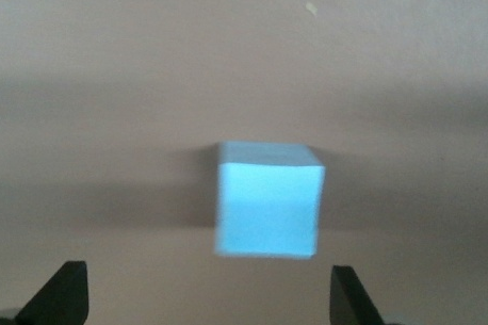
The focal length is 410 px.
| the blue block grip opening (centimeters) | 6.3 |
